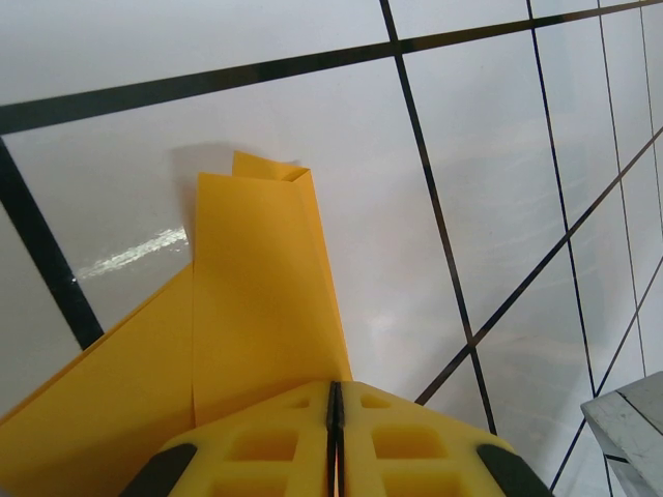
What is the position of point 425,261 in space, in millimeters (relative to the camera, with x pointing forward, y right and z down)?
(126, 29, 3)

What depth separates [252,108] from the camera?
0.087 m

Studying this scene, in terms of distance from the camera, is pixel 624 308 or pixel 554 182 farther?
pixel 624 308

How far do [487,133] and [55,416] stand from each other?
0.494ft

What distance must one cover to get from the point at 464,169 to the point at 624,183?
197 mm

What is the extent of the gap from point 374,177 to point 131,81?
0.205ft

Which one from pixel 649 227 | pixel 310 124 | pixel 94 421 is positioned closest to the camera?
pixel 94 421

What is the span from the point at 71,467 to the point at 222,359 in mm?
28

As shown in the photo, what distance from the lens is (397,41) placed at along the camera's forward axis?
0.118 metres

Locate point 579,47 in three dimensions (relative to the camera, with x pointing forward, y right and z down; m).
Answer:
(0.216, 0.133, -0.108)

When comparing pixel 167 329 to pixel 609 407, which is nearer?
pixel 167 329

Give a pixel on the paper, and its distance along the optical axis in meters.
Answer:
[258, 299], 0.083 meters

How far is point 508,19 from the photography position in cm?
16.3

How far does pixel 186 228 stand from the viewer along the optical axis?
0.078 metres

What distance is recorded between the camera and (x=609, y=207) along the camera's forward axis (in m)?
0.248

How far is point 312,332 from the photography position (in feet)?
0.297

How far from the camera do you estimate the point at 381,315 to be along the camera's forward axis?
0.113 metres

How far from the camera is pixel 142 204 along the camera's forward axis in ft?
0.237
